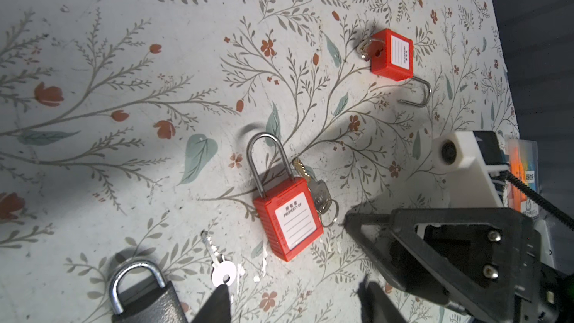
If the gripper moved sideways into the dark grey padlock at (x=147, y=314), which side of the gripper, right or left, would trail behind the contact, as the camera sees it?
right
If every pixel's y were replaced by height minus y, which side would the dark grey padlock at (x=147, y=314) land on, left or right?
left
